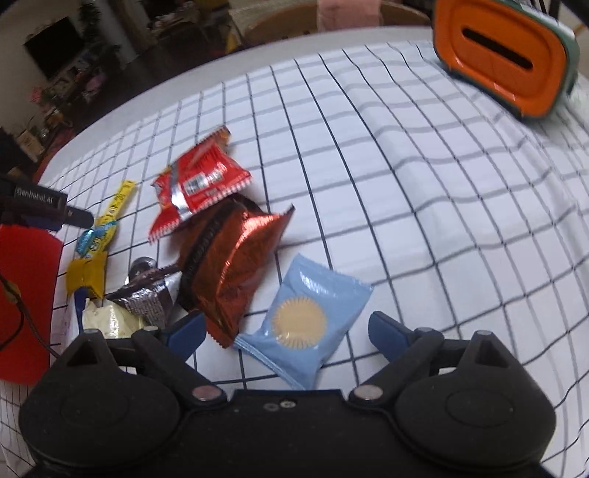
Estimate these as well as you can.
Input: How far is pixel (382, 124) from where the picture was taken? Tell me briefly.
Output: 9.6 in, roughly.
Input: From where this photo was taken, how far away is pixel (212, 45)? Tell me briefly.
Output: Looks like 85.9 in.
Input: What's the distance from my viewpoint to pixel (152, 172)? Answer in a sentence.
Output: The camera is 11.6 in from pixel (152, 172).
